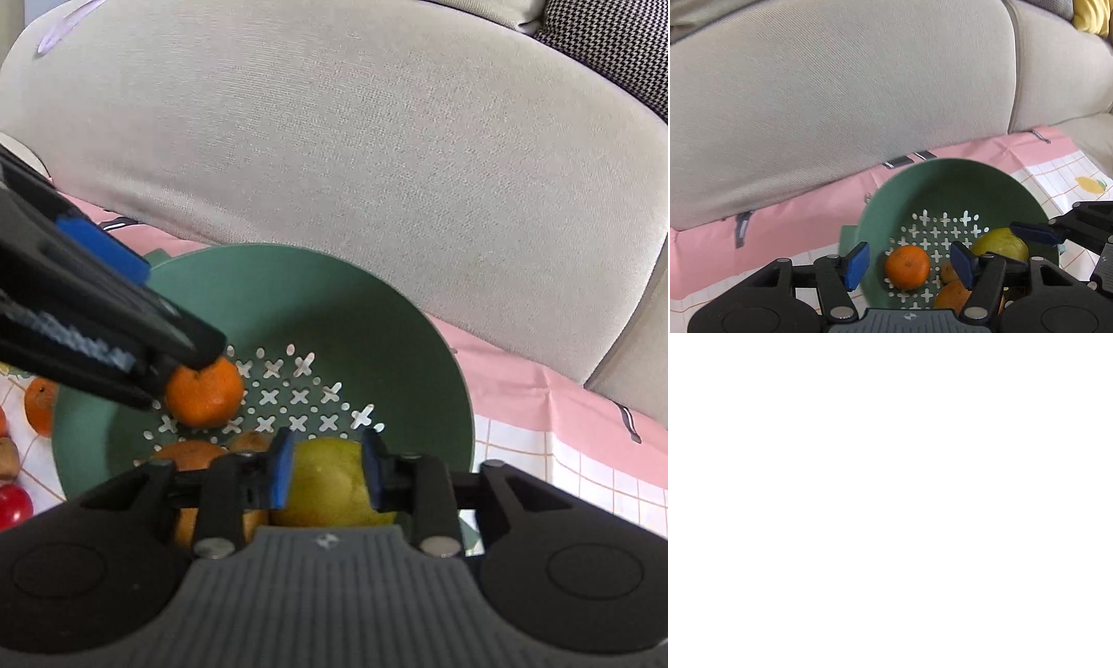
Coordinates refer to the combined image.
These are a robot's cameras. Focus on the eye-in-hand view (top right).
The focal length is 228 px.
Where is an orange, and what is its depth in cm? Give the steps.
Location: (907, 267)
Edges: (889, 280), (928, 254)
Apparent span = √((928 - 889)² + (280 - 254)²) = 47 px
True span ≈ 4.8 cm
Distance from the camera = focal length · true span / apparent span = 228 · 4.8 / 47 = 23.3 cm
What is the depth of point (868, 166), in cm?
35.9
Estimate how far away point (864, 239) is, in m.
0.20
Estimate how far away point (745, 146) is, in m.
0.25
